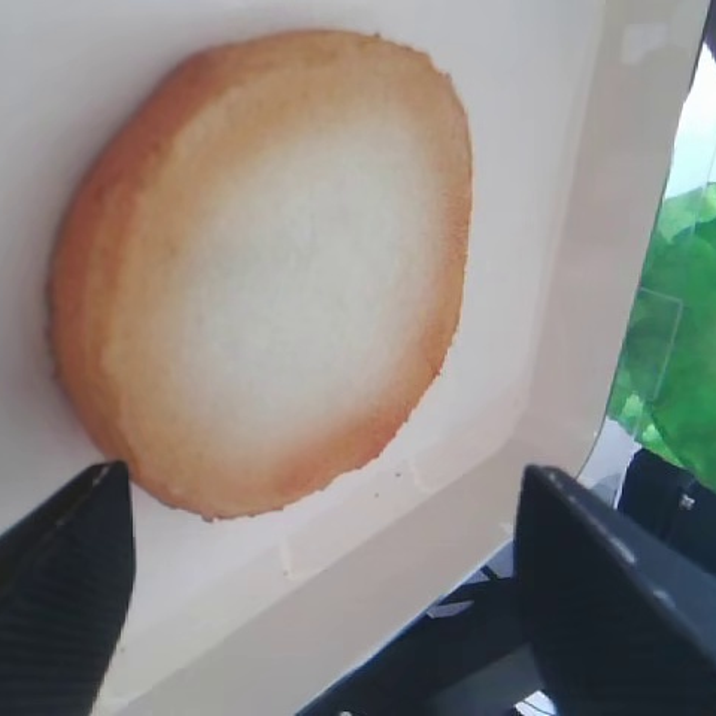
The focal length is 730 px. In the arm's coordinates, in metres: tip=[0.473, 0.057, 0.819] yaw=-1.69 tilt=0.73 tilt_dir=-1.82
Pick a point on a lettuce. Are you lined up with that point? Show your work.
Lettuce: at (704, 381)
Going straight down, the gripper lands at: (235, 428)
Gap right in the picture ≈ 0.193 m
Gap up in the picture ≈ -0.059 m (measured in the arm's xy plane; from this camera angle, the point appears above the landing spot)
Picture right, in the arm's axes = (cos(yaw), sin(yaw)) = (cos(-1.69), sin(-1.69)) = (-0.119, -0.993)
Picture up, in the arm's axes = (-sin(yaw), cos(yaw)) = (0.993, -0.119)
Move = gap right × picture right + gap up × picture up = 0.193 × (-0.119, -0.993) + (-0.059) × (0.993, -0.119) = (-0.082, -0.185) m
Goal = tip + move = (0.473, 0.057) + (-0.082, -0.185) = (0.391, -0.128) m
Length of the move = √((-0.082)² + (-0.185)²) = 0.202 m
Lined up (within 0.02 m)? 0.202 ≥ 0.02, so no
